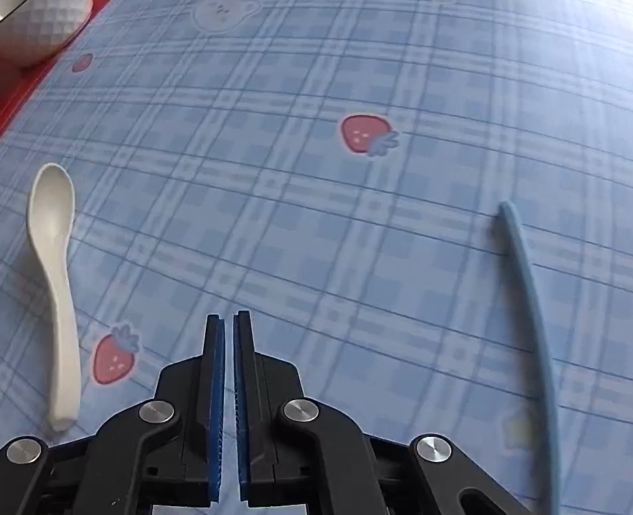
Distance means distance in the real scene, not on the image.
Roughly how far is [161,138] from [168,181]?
3.5 cm

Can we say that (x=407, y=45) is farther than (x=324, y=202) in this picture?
Yes

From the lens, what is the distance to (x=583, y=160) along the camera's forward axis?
16.5 cm

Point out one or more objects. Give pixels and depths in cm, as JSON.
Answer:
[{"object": "white spoon", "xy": [56, 282], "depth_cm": 18.5}, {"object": "blue plaid mat", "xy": [369, 105], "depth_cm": 20.2}, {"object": "blue chopstick", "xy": [538, 325], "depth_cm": 13.9}]

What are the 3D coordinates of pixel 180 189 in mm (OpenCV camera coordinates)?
(-69, -35, 206)

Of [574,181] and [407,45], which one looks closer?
[574,181]

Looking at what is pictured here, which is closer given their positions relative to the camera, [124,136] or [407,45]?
[407,45]

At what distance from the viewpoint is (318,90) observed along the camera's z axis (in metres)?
0.215

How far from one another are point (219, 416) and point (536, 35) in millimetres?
253

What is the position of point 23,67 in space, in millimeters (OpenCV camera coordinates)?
(-302, -203, 331)

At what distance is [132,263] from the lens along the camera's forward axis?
0.193 m

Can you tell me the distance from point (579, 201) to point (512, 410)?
0.092 metres

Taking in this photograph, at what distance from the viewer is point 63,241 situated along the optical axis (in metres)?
0.205

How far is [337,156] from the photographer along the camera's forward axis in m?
0.194

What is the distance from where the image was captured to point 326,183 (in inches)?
7.43

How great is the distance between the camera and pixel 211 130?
0.720ft

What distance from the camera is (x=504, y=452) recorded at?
12.8cm

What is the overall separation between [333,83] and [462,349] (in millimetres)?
150
